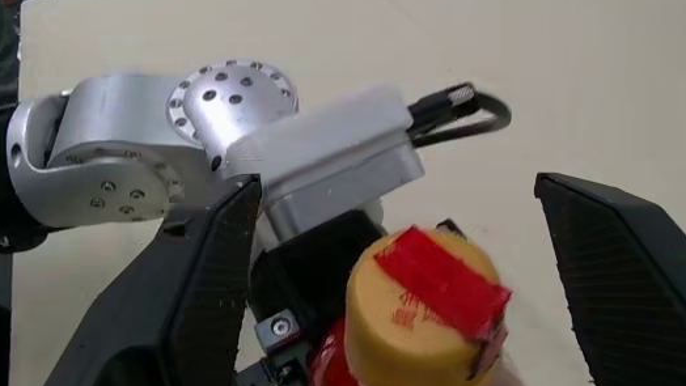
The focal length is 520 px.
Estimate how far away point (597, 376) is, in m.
0.081
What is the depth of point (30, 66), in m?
0.507
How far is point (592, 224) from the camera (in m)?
0.084
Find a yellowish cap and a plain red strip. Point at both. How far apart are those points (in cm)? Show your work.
Yellowish cap: pixel (411, 359), depth: about 8.6 cm
Plain red strip: pixel (452, 289), depth: about 9.2 cm
Gap across the image: about 1.3 cm
Depth gap = 9.2 - 8.6 = 0.6 cm
Distance = sqrt(gap across the image^2 + depth gap^2) = sqrt(1.3^2 + 0.6^2) = 1.4 cm
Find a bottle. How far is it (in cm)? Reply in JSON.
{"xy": [399, 381], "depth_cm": 8.9}
